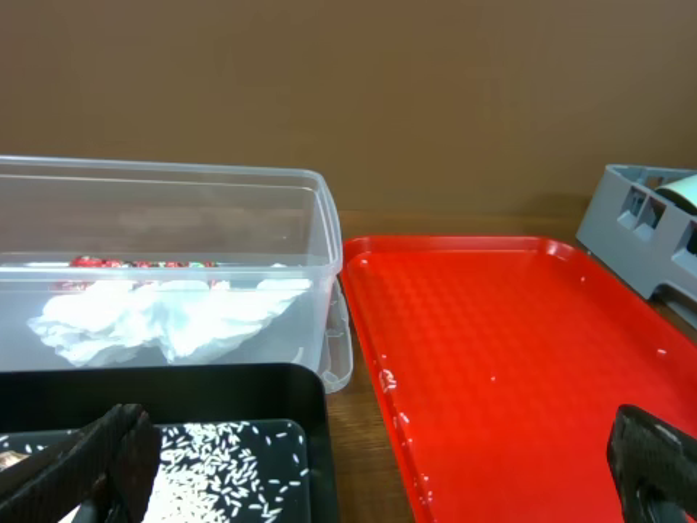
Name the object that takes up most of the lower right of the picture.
a red tray
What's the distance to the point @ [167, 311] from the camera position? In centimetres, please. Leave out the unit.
28.8
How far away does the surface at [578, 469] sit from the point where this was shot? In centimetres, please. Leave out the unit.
29.3
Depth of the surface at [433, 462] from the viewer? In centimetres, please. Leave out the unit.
29.1
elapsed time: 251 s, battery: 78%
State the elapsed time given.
251 s
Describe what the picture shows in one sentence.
A clear plastic tub with crumpled white material inside sits behind a black tray scattered with white rice-like grains, next to a red tray and a grey plastic object, with dark gripper fingers at the lower edges.
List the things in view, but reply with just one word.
containers
